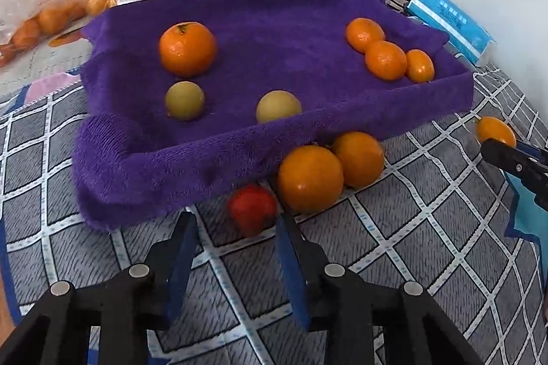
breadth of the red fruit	21 mm.
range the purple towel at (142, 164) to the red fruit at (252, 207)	50 mm.
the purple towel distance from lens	104 mm.
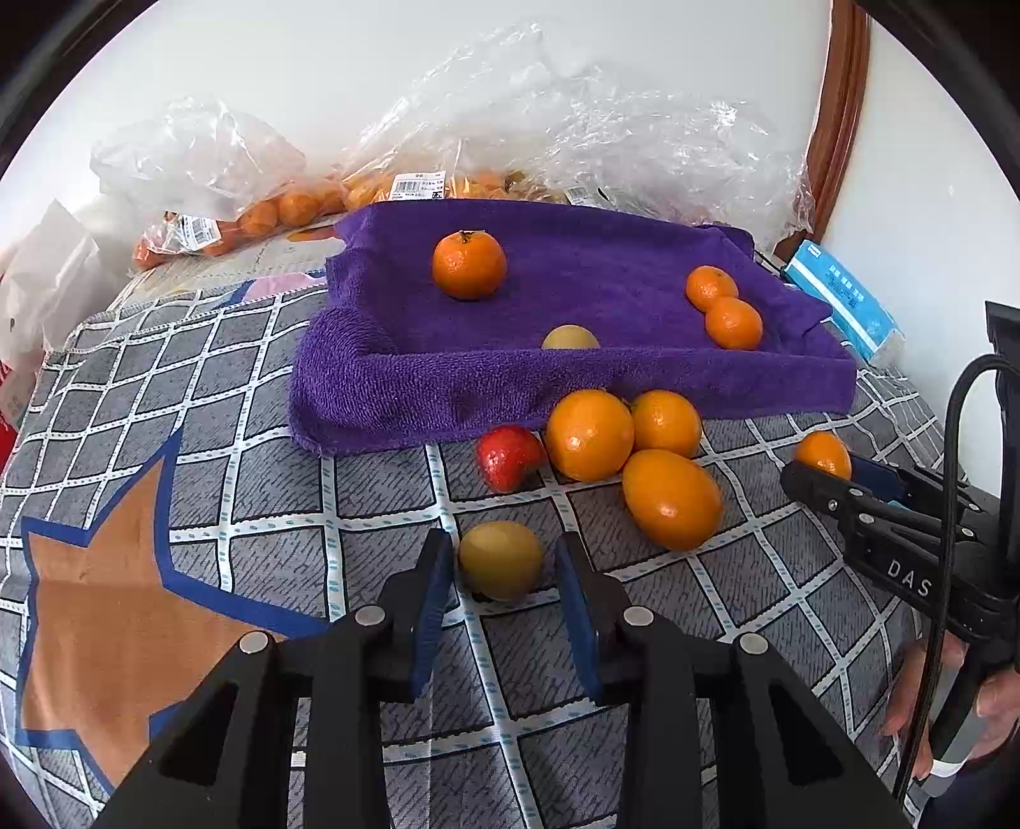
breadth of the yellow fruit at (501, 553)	24 mm.
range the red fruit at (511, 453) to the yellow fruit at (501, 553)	37 mm.
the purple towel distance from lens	123 mm.
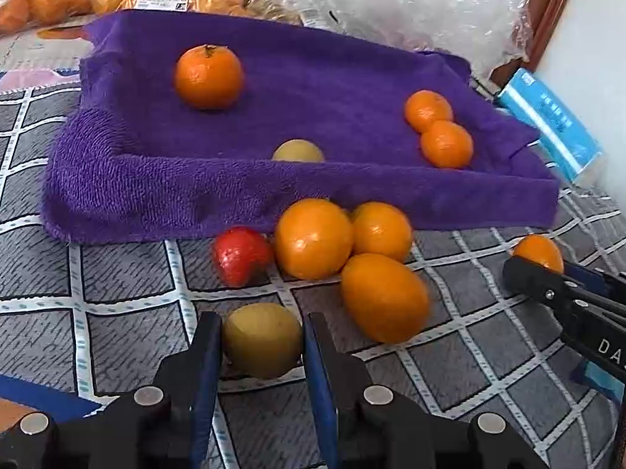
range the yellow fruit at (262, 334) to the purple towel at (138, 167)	72 mm.
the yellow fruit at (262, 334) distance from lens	108 mm.
